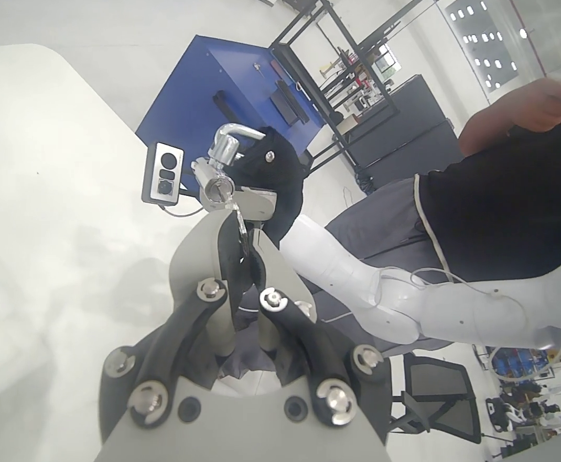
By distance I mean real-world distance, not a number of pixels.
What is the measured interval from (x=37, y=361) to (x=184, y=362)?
0.345 meters

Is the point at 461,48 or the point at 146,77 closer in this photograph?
the point at 146,77

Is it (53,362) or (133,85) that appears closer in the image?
(53,362)

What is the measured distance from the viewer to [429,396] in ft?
4.349

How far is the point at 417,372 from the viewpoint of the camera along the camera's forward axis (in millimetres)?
1483

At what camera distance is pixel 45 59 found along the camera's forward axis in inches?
16.78

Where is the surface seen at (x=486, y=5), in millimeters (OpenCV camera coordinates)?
(3663, -3972, 4367)

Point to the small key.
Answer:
(244, 233)

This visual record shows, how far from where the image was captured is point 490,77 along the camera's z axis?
4.740m

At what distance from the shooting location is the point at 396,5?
484.9 cm

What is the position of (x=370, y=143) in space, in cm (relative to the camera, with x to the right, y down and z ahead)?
(147.3, -143.7, 433.4)

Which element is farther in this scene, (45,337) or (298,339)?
(45,337)

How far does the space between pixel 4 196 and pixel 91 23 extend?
1844 mm

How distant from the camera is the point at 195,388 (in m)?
0.062

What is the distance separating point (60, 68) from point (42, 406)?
1.988ft

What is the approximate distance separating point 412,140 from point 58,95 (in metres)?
4.540

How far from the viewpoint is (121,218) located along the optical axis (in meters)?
0.424

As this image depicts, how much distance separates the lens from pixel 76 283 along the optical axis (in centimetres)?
32.6
